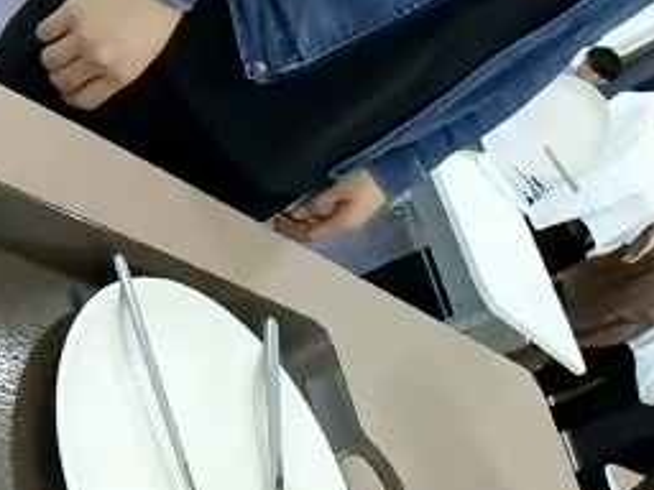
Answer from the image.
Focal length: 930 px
- Need the camera-distance difference: the point at column 486, row 394 minus the point at column 297, row 49.
- 39.8 centimetres
- how far is the point at column 486, row 394 from the point at column 205, row 345 in real life
- 59.0 centimetres
- Camera-to-point at column 205, row 345 range?
- 54.4 centimetres
- Is the point at column 118, row 151 further back in the scene than the point at column 583, row 185? True or false?
- False
- Tell me the distance between the camera and the point at column 392, row 452.
- 74.8 centimetres
- what depth is the point at column 197, row 404 at
- 51.2 centimetres
- How far is the point at column 118, row 151 from the point at column 197, row 404?
- 18.8 centimetres
